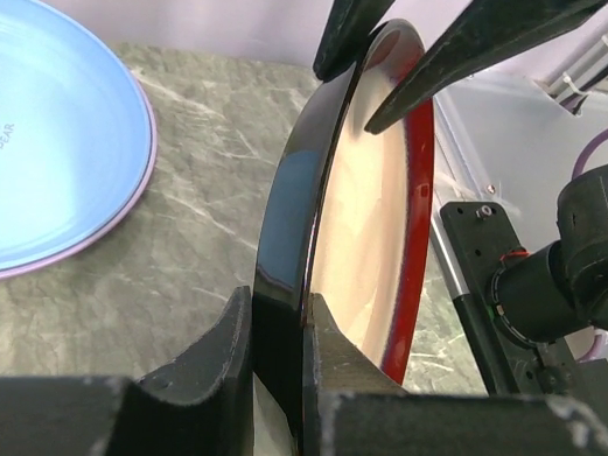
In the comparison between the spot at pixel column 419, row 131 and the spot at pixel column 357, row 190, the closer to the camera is the spot at pixel column 357, row 190.
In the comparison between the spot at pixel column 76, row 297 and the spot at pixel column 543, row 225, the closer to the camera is the spot at pixel column 76, row 297.
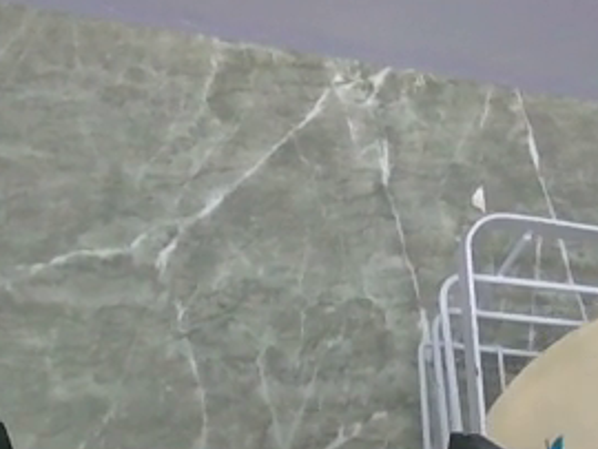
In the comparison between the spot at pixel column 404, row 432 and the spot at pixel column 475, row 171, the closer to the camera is the spot at pixel column 404, row 432.
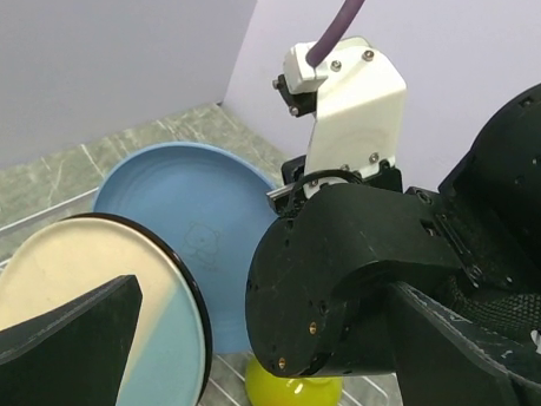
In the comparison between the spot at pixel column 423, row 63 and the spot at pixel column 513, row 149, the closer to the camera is the spot at pixel column 513, row 149.
